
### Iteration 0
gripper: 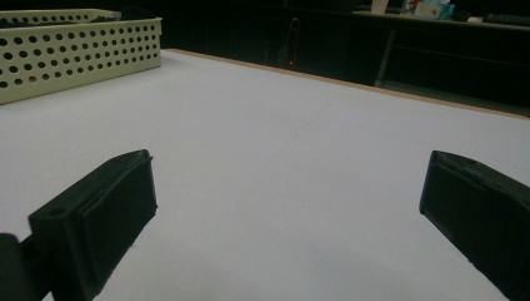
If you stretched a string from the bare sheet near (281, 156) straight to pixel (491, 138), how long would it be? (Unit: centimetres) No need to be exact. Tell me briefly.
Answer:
It's about 26 cm.
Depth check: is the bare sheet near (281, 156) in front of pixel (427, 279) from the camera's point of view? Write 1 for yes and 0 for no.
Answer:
0

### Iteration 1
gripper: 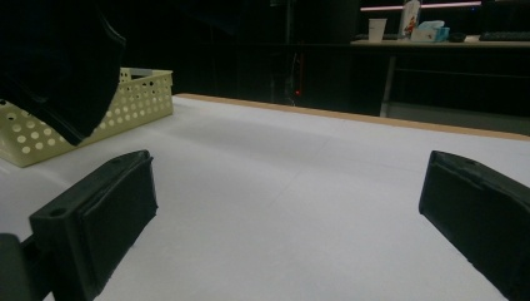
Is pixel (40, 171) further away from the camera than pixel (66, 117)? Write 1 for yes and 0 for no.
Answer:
1
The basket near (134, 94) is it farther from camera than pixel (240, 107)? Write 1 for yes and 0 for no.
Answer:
0

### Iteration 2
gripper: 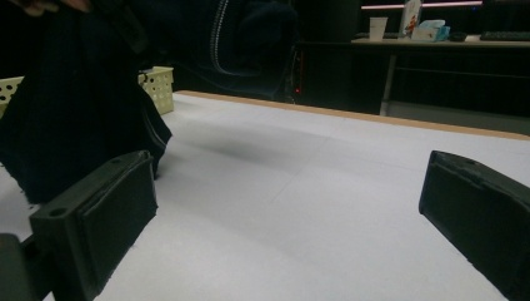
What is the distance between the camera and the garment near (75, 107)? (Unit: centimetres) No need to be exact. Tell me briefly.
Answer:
It's 26 cm away.
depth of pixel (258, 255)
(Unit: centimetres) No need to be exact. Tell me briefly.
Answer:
Close to 21 cm.
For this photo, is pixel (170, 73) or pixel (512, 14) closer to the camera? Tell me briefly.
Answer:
The closer one is pixel (170, 73).
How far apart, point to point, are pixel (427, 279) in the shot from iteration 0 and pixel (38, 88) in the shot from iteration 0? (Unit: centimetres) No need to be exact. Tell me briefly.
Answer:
Straight line: 46 cm.

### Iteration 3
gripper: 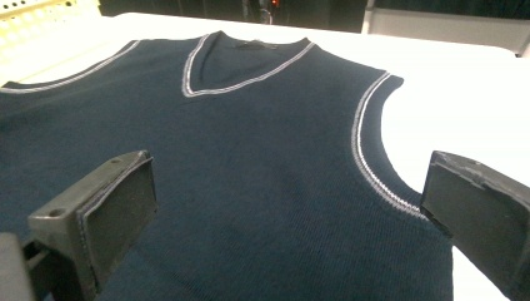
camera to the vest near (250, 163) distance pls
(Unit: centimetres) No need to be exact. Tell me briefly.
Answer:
Maybe 23 cm.
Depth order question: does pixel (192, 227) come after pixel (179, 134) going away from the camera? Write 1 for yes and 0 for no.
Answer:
0
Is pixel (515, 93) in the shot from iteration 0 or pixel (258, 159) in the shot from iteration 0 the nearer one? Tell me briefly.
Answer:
The nearer one is pixel (258, 159) in the shot from iteration 0.
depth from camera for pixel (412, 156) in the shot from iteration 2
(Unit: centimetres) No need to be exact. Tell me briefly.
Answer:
Depth: 35 cm.
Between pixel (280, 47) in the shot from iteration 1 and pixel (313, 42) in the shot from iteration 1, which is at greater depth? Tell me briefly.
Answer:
Pixel (313, 42) in the shot from iteration 1 is further away.
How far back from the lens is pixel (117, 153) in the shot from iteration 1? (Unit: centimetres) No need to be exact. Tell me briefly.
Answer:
Approximately 39 cm.
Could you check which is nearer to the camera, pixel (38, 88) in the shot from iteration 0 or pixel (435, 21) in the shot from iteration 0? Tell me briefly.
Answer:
Pixel (38, 88) in the shot from iteration 0 is in front.
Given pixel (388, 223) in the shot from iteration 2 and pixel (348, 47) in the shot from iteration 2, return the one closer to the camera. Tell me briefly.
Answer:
Pixel (388, 223) in the shot from iteration 2 is closer to the camera.
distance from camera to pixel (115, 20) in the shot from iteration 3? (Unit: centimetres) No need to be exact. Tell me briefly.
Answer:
Close to 56 cm.
